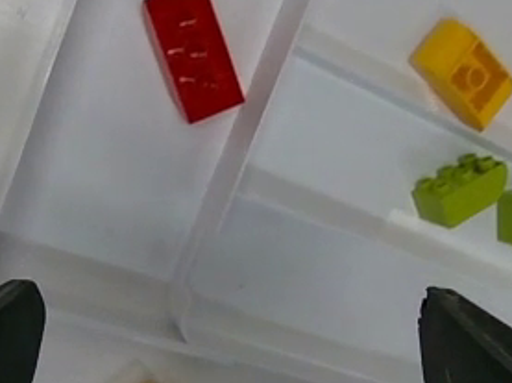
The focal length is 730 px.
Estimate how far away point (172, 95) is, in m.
0.365
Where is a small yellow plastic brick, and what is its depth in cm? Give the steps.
Location: (459, 65)
Edges: (428, 36), (500, 108)
Size in the image = √((500 − 428)² + (108 − 36)²) = 102 px
Physical size ≈ 6.0 cm
Distance = focal length × physical size / size in the image = 730 × 6.0 / 102 = 42.9 cm
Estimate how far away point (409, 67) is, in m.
0.416
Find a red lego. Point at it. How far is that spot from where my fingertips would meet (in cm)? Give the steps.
Where the fingertips would meet: pixel (221, 301), depth ≈ 14.9 cm
Red lego: pixel (180, 13), depth ≈ 34.9 cm
Forward = object depth − fingertip depth = 34.9 − 14.9 = 20.0 cm
Right of the fingertips ≈ -2.8 cm
Down from the fingertips ≈ -11.5 cm
Total distance = √(forward² + right² + down²) = √(20.0² + (-2.8)² + (-11.5)²) = 23.2 cm
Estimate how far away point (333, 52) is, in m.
0.398
